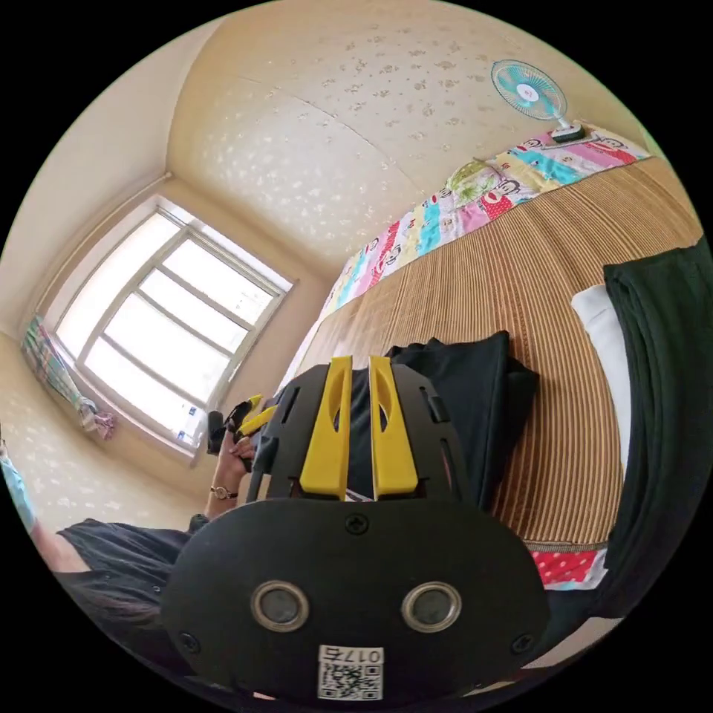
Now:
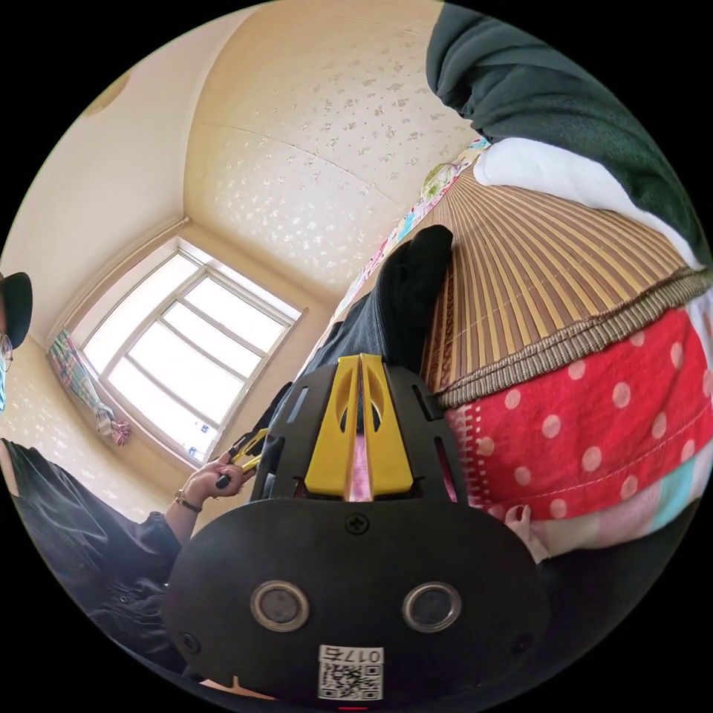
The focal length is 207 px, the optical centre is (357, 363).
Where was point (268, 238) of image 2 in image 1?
[261, 200]
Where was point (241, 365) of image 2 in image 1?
[227, 339]
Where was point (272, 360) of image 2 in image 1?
[261, 335]
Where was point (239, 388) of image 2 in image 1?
[225, 364]
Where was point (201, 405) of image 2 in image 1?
[186, 385]
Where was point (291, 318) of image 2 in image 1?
[281, 289]
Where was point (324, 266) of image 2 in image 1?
[321, 236]
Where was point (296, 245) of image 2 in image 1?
[293, 210]
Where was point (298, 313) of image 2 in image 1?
[289, 284]
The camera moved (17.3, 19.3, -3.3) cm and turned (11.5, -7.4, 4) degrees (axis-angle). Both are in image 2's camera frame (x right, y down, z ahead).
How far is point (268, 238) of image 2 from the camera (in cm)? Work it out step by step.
Same point in image 1: (261, 200)
Lens distortion: too large to triangulate
Depth by eye ≈ 182.1 cm
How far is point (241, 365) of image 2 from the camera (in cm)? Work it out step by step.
Same point in image 1: (227, 339)
Lens distortion: too large to triangulate
Depth by eye ≈ 183.1 cm
